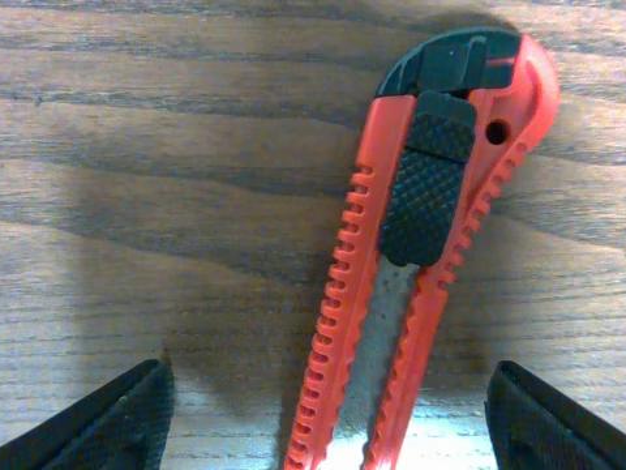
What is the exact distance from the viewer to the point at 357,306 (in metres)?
0.087

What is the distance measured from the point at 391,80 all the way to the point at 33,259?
8.7cm

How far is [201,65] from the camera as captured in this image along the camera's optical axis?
0.093m

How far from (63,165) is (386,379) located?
0.086 metres

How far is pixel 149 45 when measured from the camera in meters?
0.093

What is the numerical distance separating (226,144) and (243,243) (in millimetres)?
22

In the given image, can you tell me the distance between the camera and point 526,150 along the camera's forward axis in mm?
87

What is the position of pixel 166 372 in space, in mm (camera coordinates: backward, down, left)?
(-96, 31, 33)

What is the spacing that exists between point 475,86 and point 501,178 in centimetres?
1.9

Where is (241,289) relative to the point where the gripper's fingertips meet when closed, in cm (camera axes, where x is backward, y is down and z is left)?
(-0.2, -2.2, 1.8)

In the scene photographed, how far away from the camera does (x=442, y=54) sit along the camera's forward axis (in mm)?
83

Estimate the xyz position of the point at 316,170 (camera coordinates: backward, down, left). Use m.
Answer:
(-0.095, -0.014, -0.001)

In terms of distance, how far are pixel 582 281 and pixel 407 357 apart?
4.8 centimetres

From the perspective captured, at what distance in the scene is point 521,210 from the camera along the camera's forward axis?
97 millimetres

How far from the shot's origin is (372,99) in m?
0.094

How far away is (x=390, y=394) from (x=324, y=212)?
0.042 m

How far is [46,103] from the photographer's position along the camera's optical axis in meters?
0.094

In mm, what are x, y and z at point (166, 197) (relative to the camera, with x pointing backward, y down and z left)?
(-95, -8, 33)

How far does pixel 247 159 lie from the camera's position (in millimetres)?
95

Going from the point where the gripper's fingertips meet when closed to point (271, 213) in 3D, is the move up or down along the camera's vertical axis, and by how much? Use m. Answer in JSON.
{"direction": "up", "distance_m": 0.039}

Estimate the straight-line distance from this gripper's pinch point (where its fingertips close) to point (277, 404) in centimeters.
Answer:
1.3

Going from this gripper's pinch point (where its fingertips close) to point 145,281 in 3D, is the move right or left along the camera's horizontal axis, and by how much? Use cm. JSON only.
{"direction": "left", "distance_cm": 4.0}
